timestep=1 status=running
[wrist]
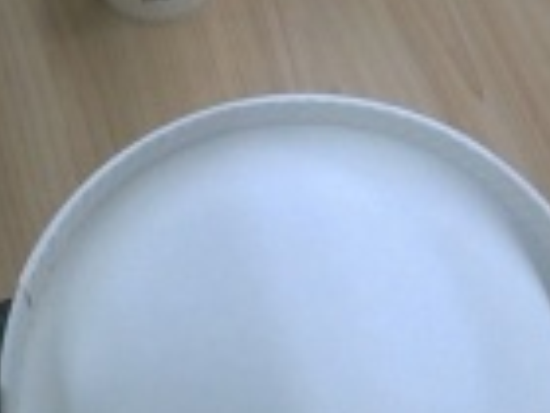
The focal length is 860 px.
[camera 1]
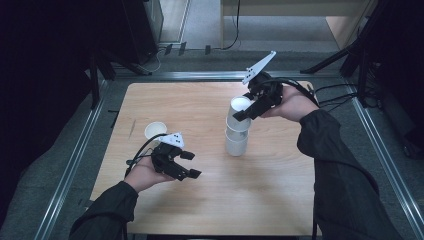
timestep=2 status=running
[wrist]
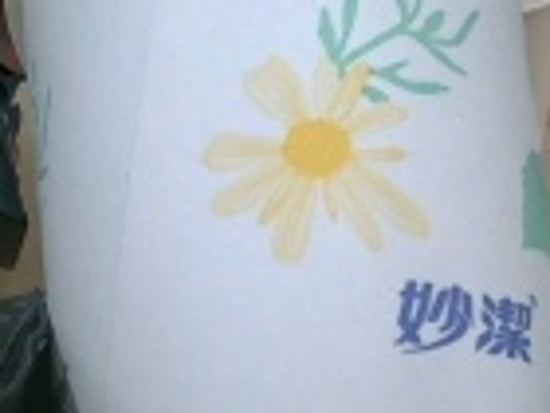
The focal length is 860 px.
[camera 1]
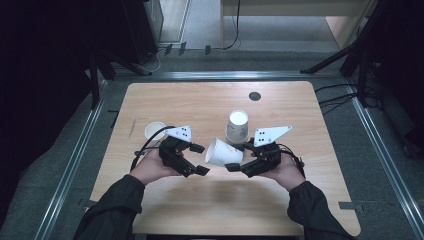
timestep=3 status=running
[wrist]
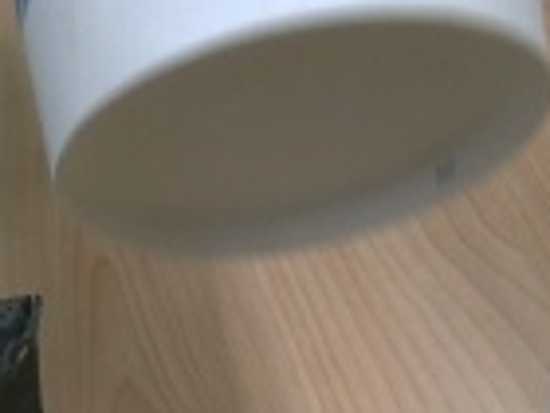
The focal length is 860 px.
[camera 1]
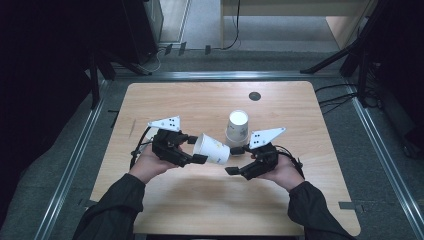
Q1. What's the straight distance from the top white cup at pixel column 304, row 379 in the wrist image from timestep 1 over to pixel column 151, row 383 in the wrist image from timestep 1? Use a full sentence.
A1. Measured in 3D, the distance from the top white cup at pixel column 304, row 379 in the wrist image from timestep 1 to pixel column 151, row 383 in the wrist image from timestep 1 is 0.015 metres.

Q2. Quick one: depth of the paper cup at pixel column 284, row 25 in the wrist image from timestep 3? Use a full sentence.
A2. The range from the camera to the paper cup at pixel column 284, row 25 in the wrist image from timestep 3 is 0.071 metres.

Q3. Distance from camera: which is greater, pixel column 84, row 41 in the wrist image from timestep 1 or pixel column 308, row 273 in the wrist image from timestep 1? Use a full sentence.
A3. Of pixel column 84, row 41 in the wrist image from timestep 1 and pixel column 308, row 273 in the wrist image from timestep 1, the one farther from the camera is pixel column 84, row 41 in the wrist image from timestep 1.

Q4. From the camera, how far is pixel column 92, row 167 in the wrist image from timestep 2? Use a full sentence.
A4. In camera coordinates, pixel column 92, row 167 in the wrist image from timestep 2 has a depth of 0.085 metres.

